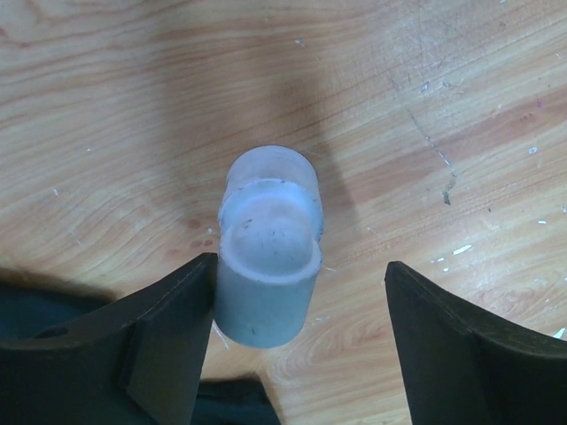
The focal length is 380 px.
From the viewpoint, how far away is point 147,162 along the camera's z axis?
0.152 m

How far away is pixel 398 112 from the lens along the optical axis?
0.467 feet

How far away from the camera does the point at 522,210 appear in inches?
6.56

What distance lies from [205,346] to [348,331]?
0.101 metres

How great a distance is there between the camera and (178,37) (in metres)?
0.128

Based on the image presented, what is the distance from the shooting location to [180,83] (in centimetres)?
13.6

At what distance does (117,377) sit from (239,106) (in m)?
0.099

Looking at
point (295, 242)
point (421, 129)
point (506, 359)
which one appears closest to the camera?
point (506, 359)

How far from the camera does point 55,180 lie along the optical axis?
0.156 m

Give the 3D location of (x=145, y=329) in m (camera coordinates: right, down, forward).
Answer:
(-0.030, 0.025, 0.083)

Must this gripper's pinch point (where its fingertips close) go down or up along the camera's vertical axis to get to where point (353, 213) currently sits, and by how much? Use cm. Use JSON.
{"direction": "up", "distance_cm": 1.9}

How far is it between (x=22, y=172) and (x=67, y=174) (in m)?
0.017

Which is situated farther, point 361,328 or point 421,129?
point 361,328

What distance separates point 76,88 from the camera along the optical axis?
13.7cm

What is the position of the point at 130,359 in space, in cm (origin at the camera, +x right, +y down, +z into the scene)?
(-3.0, 2.9, 7.7)

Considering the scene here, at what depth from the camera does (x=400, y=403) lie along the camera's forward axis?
0.811 ft

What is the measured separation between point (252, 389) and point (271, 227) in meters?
0.148

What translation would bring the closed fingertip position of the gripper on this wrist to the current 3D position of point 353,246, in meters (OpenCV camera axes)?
(0.026, -0.004, 0.027)

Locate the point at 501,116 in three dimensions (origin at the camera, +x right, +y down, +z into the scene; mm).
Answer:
(85, -37, 143)

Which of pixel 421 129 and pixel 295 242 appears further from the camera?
pixel 421 129

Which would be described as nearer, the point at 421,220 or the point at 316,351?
the point at 421,220

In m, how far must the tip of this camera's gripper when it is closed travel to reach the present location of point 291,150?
0.044

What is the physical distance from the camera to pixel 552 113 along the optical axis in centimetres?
14.3

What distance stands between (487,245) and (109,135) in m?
0.172

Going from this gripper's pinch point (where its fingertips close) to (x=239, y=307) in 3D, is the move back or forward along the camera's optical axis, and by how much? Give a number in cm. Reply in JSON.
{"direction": "back", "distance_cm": 3.2}

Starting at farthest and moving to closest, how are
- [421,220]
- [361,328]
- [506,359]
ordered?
[361,328] > [421,220] > [506,359]

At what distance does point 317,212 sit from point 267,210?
2.1 centimetres
